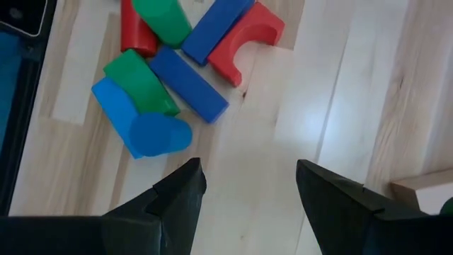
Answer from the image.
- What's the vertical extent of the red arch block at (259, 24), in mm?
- It's 30 mm tall.
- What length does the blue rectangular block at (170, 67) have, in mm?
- 75 mm, roughly.
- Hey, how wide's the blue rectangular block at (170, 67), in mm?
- That'd be about 24 mm.
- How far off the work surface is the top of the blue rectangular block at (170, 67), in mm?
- It reaches 16 mm.
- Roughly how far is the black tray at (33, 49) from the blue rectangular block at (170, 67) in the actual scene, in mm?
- My estimate is 140 mm.
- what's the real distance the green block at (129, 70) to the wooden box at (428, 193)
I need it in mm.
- It comes to 252 mm.
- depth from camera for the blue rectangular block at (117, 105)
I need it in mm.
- Somewhere near 200 mm.
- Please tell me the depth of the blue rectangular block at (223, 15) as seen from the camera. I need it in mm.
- Roughly 195 mm.
